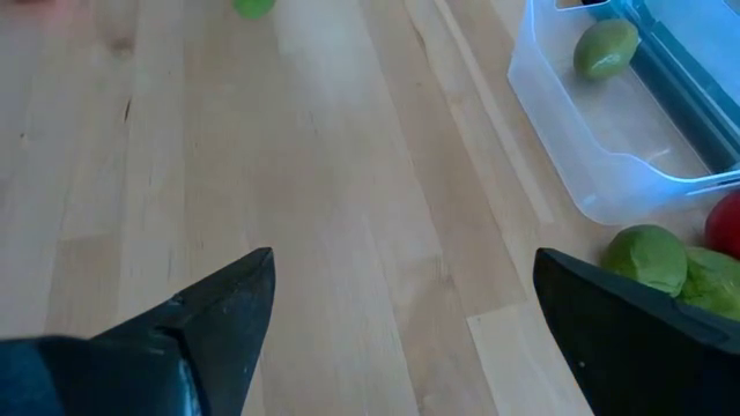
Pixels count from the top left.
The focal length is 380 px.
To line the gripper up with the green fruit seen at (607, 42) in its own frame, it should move 19.5 centimeters to the right and 7.7 centimeters up.
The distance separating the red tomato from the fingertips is 27.4 centimeters.
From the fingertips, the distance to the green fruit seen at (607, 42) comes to 33.1 centimeters.
